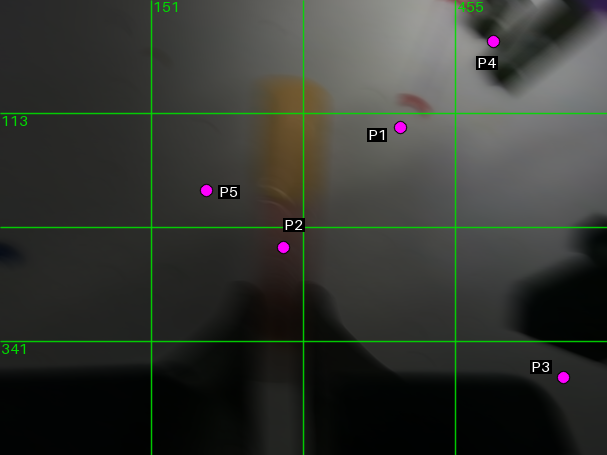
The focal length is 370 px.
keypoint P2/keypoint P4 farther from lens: keypoint P4
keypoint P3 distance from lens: 27 centimetres
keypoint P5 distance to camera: 22 centimetres
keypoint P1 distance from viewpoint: 24 centimetres
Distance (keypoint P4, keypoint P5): 21 centimetres
